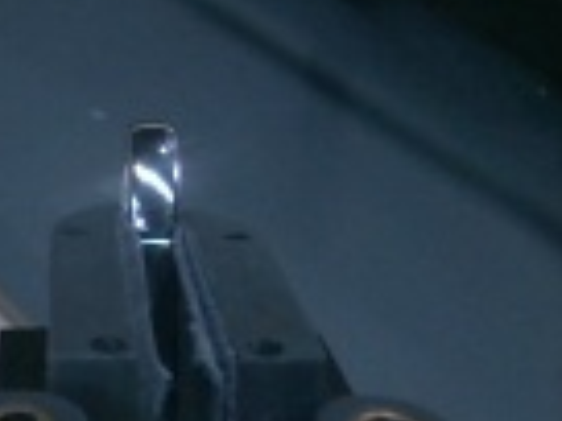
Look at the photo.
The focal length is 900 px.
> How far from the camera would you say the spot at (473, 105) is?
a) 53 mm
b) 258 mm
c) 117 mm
b)
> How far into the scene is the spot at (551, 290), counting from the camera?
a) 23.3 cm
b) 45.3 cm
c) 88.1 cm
a)
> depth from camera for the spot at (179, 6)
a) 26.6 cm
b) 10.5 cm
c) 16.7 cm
a)
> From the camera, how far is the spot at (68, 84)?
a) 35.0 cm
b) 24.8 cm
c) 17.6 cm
b)
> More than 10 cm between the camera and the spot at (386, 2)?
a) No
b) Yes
b)
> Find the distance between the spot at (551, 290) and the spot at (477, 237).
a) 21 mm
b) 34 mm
a)
